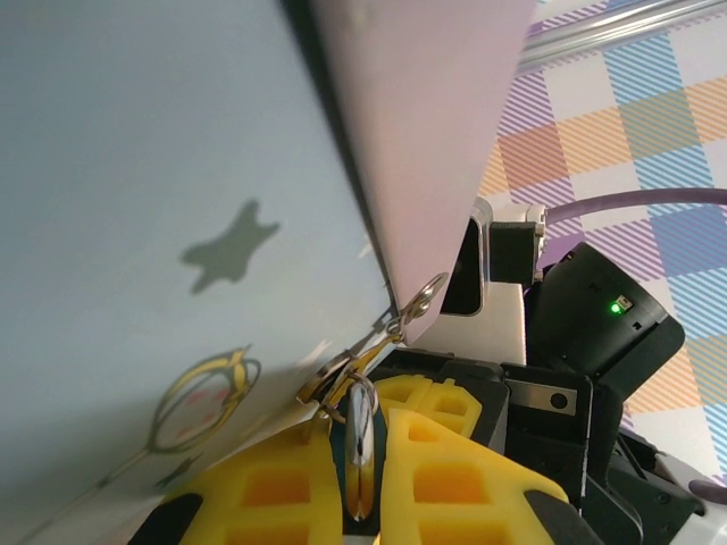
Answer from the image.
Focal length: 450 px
Could you tell me how far apart point x=721, y=153 and point x=382, y=434 really are, in mm?
=> Straight line: 762 millimeters.
Is point x=718, y=317 nearer the camera than the padlock seen at x=362, y=460, or is it the reverse?
=> The padlock seen at x=362, y=460 is closer to the camera.
Please report the distance between the lens and point x=623, y=227. Answer in mm.
=> About 641 millimeters from the camera.
How far is point x=401, y=495 from me, looking through this camera, in mm?
=> Roughly 61 millimeters from the viewpoint.
From this vantage point, how far off is point x=615, y=191, in mm?
=> Roughly 649 millimeters.
please estimate depth for point x=382, y=434
Answer in mm.
=> Looks like 80 millimeters.
